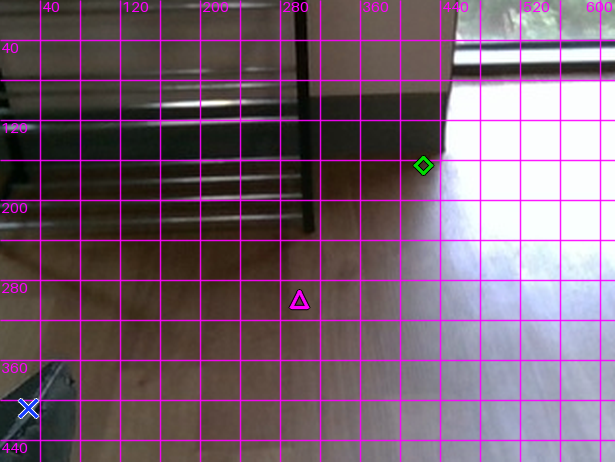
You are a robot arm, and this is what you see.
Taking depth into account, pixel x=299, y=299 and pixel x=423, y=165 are 39.2 cm apart.
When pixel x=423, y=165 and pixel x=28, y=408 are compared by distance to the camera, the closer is pixel x=28, y=408.
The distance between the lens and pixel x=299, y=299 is 98.0 cm.
